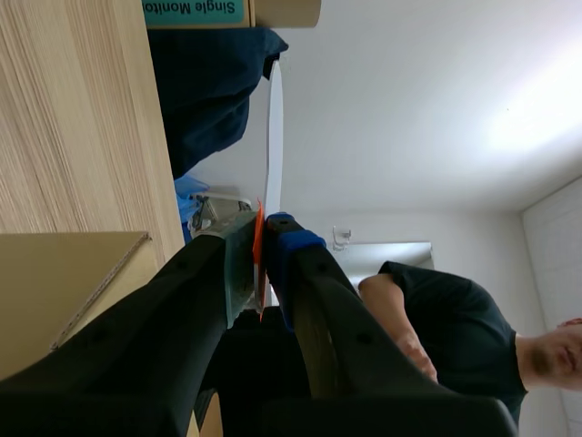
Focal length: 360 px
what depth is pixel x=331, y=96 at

139.2 centimeters

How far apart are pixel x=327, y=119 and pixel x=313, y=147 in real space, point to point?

23.3 centimeters

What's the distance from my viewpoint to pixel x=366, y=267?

286.5 centimeters

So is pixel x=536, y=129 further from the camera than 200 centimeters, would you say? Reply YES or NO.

NO

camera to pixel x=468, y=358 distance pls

74.6 centimeters

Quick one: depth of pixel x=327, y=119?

152.9 centimeters

